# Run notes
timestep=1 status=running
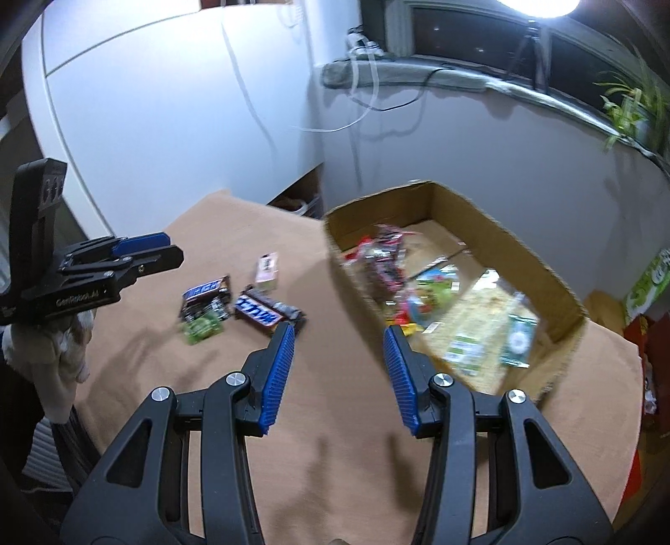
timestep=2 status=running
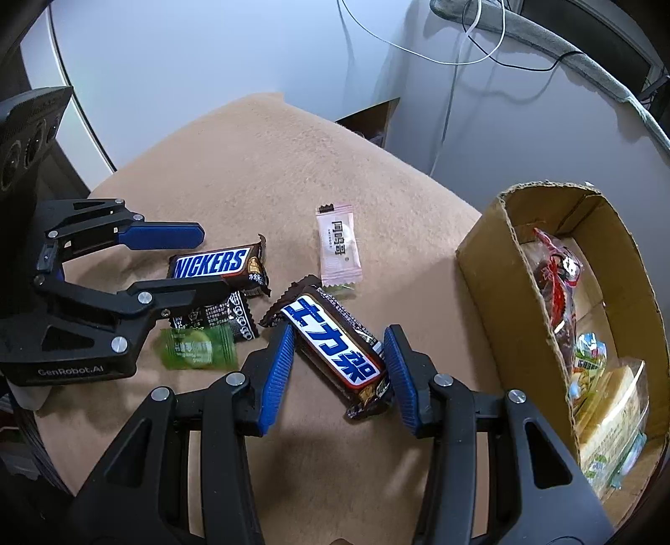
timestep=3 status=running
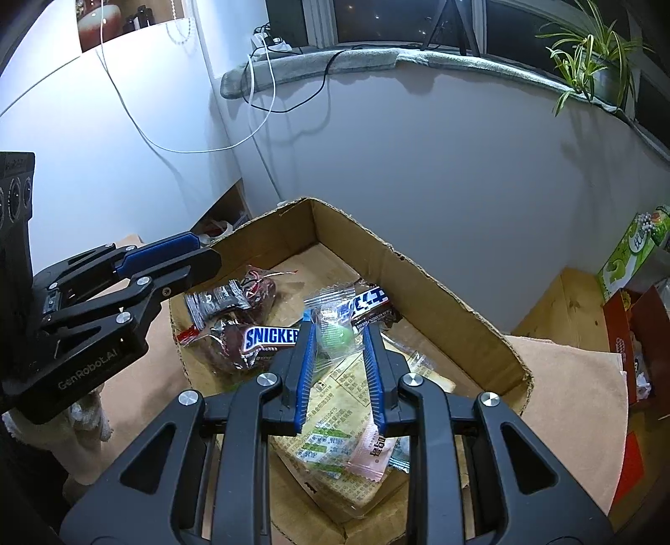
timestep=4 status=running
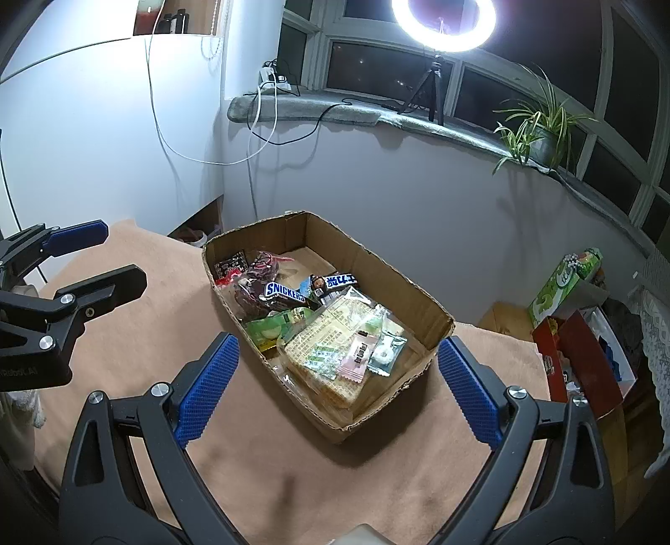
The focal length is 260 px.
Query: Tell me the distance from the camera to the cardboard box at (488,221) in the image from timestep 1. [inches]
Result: Its depth is about 10.0 inches.
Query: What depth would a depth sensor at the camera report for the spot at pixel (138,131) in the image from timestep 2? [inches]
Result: That's 8.2 inches.
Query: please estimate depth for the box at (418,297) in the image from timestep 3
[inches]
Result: Estimated at 7.5 inches.
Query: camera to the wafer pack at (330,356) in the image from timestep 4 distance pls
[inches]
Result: It's about 8.7 inches away.
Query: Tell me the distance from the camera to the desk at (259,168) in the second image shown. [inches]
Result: The camera is 7.9 inches from the desk at (259,168) in the second image shown.
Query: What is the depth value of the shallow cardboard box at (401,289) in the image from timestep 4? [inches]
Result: Roughly 11.3 inches.
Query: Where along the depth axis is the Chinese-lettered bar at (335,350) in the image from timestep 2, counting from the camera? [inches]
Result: I'd say 4.5 inches.
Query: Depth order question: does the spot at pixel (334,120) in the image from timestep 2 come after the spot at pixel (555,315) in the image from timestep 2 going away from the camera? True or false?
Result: True
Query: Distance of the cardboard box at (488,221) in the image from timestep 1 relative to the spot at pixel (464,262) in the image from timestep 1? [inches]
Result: Roughly 2.3 inches.
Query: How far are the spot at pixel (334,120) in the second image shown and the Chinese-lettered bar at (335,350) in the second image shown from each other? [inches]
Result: I get 19.0 inches.
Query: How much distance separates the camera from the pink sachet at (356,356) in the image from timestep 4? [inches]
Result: 8.6 inches or so.
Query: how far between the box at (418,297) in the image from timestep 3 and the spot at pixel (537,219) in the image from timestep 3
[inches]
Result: About 19.8 inches apart.
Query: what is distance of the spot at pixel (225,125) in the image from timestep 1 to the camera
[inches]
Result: About 17.6 inches.
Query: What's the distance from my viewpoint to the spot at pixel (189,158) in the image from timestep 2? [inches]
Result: Its depth is about 8.4 inches.
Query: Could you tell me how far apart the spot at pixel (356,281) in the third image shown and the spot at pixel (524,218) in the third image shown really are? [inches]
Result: They're about 19.2 inches apart.
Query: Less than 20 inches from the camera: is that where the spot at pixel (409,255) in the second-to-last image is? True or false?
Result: False
